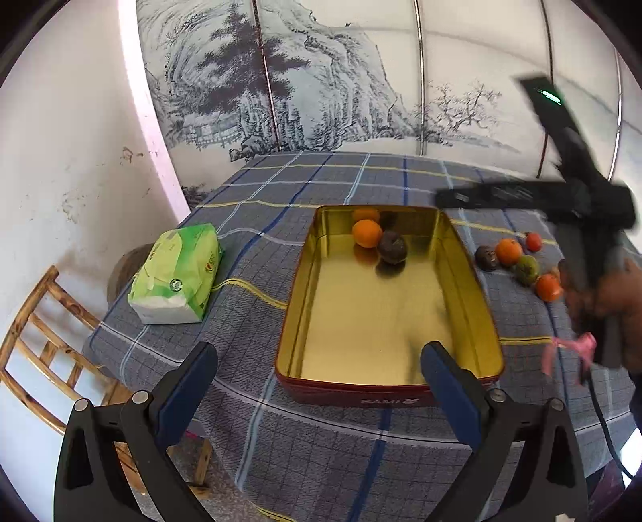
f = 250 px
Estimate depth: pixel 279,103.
66.7 cm
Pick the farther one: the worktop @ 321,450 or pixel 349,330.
pixel 349,330
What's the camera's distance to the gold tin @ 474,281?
20.6 cm
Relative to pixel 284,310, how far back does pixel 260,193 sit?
23.5 cm
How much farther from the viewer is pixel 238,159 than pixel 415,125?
16.2 cm
